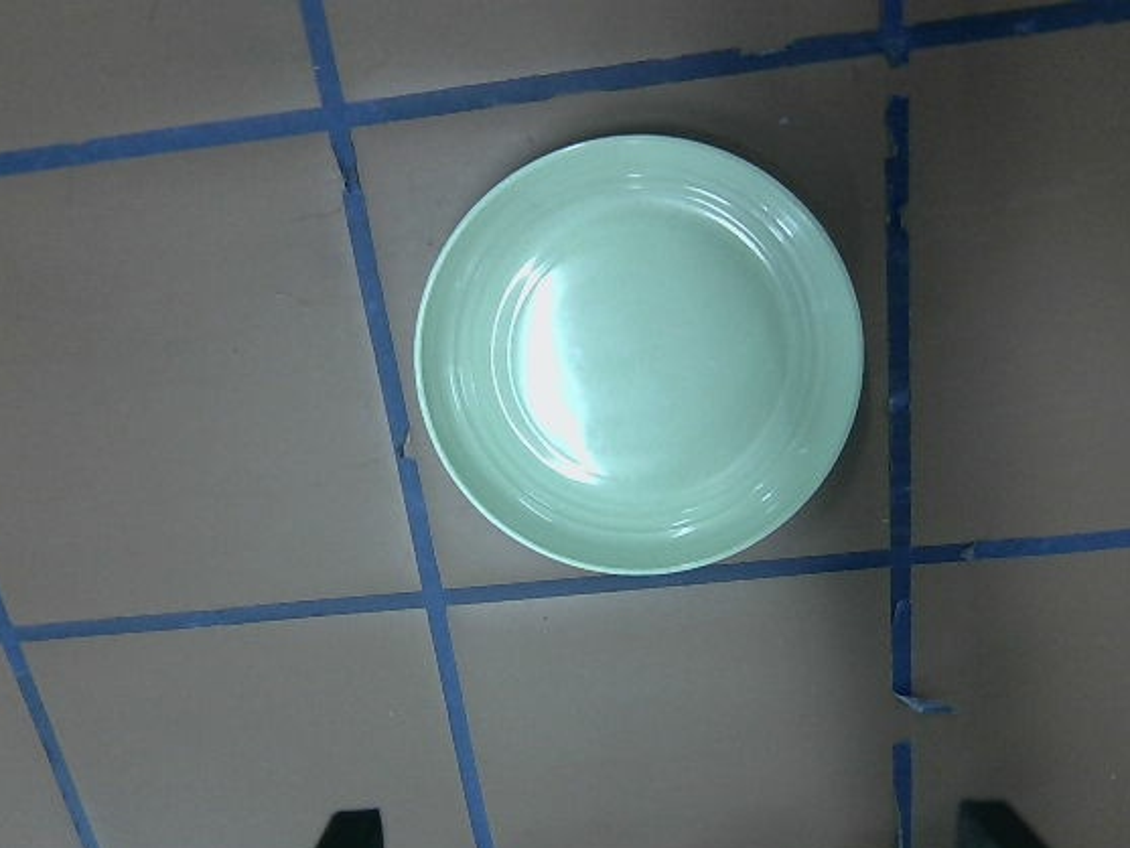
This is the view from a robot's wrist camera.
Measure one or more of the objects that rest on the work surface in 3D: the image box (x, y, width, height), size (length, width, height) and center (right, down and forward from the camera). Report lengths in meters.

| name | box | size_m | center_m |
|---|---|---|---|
| light green plate | [414, 136, 448, 438] | [0.196, 0.196, 0.015] | [0.034, -0.026, 0.439] |

